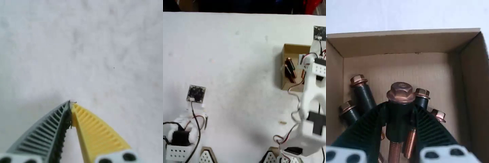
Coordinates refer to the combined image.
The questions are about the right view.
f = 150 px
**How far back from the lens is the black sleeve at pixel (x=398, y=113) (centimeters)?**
12.0

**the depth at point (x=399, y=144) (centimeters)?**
13.7

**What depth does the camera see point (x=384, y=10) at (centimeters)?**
21.1

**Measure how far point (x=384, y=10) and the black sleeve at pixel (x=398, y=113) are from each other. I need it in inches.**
6.1

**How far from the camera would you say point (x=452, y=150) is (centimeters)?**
8.0

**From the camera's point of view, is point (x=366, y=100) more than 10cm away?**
yes

